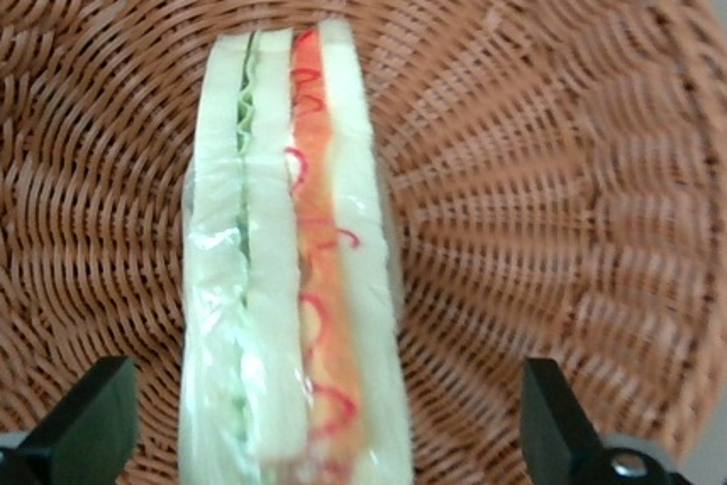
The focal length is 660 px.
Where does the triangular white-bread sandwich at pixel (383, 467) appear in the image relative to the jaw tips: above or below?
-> below
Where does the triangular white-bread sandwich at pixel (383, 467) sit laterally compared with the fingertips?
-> 1.2 cm right
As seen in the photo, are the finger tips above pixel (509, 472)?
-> yes
